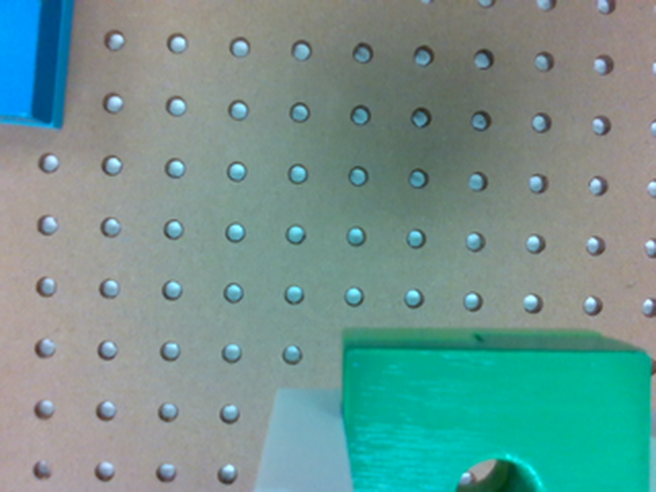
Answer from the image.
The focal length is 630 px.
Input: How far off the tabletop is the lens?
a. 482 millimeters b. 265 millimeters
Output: b
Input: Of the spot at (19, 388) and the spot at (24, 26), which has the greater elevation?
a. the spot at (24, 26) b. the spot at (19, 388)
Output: a
